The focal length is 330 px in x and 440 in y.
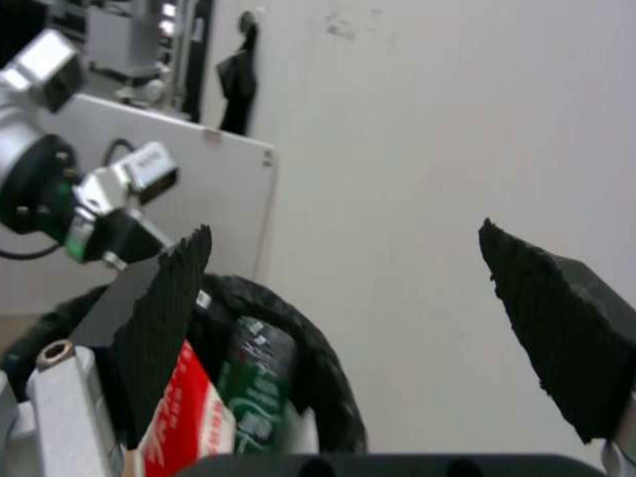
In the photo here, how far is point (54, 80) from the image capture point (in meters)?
0.28

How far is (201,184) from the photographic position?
2.745 ft

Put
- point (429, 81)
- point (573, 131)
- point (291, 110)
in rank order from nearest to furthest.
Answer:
point (573, 131), point (429, 81), point (291, 110)

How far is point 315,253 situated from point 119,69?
2394mm

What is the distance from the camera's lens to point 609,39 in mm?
300

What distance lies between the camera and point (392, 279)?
51.9cm

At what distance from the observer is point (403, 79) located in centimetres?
52.7

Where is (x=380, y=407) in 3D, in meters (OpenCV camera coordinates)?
(0.100, 0.203, 0.526)

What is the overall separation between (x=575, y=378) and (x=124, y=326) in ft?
0.36

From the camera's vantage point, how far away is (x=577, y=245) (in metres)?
0.31

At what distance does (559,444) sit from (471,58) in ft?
1.12

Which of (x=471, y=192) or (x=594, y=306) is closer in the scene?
(x=594, y=306)

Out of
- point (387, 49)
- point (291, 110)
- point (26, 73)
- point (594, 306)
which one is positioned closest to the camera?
point (594, 306)

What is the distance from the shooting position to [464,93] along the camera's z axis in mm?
429

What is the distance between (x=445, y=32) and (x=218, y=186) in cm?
60.2

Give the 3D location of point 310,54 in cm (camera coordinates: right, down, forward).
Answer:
(-1.8, -33.4, 80.0)

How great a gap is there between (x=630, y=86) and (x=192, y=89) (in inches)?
90.22

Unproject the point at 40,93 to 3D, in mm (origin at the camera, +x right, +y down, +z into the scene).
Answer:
(-232, -91, 276)

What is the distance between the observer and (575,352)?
0.08 metres

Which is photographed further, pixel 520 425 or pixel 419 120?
pixel 419 120

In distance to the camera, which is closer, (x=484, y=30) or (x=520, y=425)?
(x=520, y=425)

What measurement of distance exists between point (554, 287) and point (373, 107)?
1.737 ft

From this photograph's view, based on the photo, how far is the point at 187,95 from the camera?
2.19m
